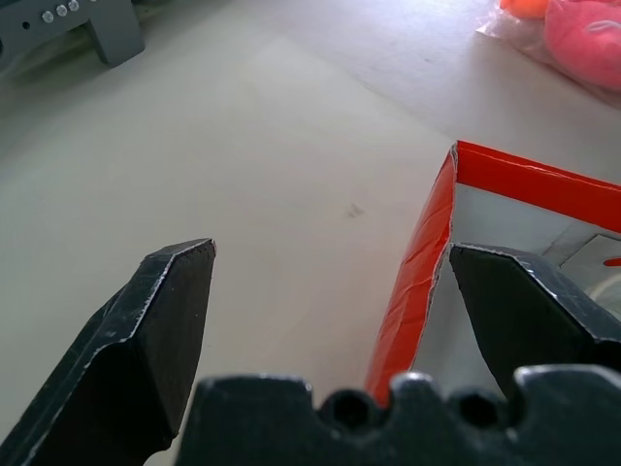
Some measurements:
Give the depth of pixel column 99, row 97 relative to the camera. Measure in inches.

around 12.0 in

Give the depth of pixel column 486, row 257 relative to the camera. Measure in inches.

around 3.4 in

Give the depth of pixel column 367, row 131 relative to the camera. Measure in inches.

around 11.8 in

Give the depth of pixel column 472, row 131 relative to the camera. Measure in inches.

around 12.0 in

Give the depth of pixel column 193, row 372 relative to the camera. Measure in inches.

around 3.2 in

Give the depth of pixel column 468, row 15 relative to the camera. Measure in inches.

around 16.0 in

